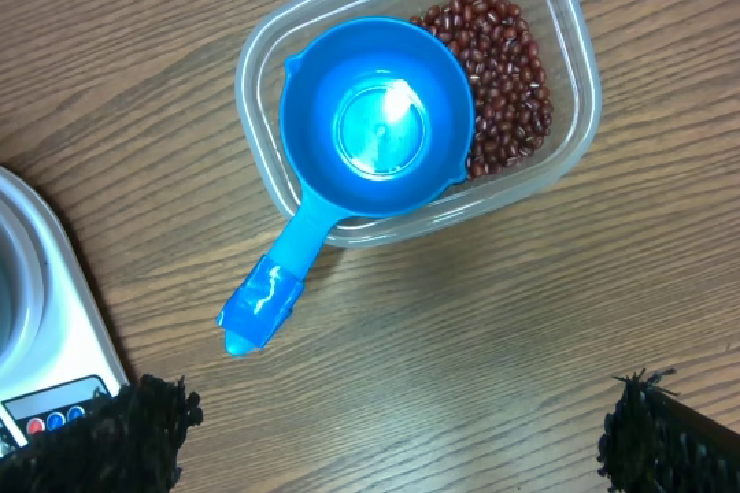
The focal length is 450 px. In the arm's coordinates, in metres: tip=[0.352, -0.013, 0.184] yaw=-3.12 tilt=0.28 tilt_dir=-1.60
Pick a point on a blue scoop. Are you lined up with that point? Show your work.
Blue scoop: pixel (377, 103)
Where the gripper would land: (400, 253)
Error right in the image ≈ -0.011 m
Error up in the image ≈ 0.084 m
Image right, in the arm's axes = (cos(yaw), sin(yaw)) = (cos(-3.12), sin(-3.12)) = (-1.000, -0.022)
Image up, in the arm's axes = (-sin(yaw), cos(yaw)) = (0.022, -1.000)
Move = error right × image right + error up × image up = -0.011 × (-1.000, -0.022) + 0.084 × (0.022, -1.000) = (0.013, -0.084) m
New position = tip + move = (0.352, -0.013) + (0.013, -0.084) = (0.365, -0.097) m
Distance to move = √(0.013² + (-0.084)²) = 0.085 m
Lined up (within 0.02 m)? 0.085 ≥ 0.02, so no
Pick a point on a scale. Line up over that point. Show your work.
Scale: pixel (60, 369)
Where the gripper would land: (400, 253)
Error right in the image ≈ -0.212 m
Error up in the image ≈ -0.070 m
Image right, in the arm's axes = (cos(yaw), sin(yaw)) = (cos(-3.12), sin(-3.12)) = (-1.000, -0.022)
Image up, in the arm's axes = (-sin(yaw), cos(yaw)) = (0.022, -1.000)
Move = error right × image right + error up × image up = -0.212 × (-1.000, -0.022) + (-0.070) × (0.022, -1.000) = (0.210, 0.075) m
New position = tip + move = (0.352, -0.013) + (0.210, 0.075) = (0.562, 0.062) m
Distance to move = √(0.210² + 0.075²) = 0.223 m
Already lined up (within 0.02 m)? 0.223 ≥ 0.02, so no
